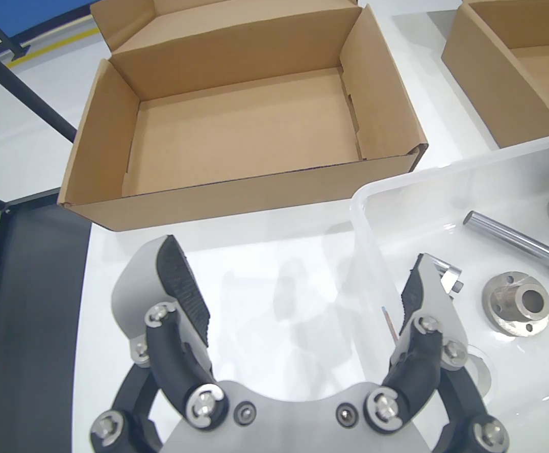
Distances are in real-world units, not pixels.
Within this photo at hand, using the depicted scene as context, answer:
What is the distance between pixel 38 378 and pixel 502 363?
64.2cm

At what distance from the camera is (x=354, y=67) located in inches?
11.72

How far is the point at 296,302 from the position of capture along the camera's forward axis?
0.723 ft

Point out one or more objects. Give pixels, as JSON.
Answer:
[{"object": "clear tray", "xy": [369, 191]}]

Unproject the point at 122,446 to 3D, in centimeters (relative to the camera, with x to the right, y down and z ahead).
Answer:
(-4.1, 5.8, 5.8)

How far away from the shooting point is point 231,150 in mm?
303

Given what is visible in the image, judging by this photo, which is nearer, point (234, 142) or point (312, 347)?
point (312, 347)

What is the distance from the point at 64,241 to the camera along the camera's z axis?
0.52m

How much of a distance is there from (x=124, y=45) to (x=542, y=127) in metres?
0.47

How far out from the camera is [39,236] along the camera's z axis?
1.782 feet

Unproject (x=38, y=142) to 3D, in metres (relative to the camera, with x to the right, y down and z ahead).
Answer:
(-0.678, -0.242, 0.690)

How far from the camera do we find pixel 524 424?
0.16 metres

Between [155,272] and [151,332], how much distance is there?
0.070ft

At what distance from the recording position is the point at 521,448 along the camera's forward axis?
15.1 centimetres

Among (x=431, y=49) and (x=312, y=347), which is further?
(x=431, y=49)

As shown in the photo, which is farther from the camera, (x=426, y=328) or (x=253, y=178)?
(x=253, y=178)

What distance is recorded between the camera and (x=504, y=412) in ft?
0.54

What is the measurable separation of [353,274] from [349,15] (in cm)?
30.2
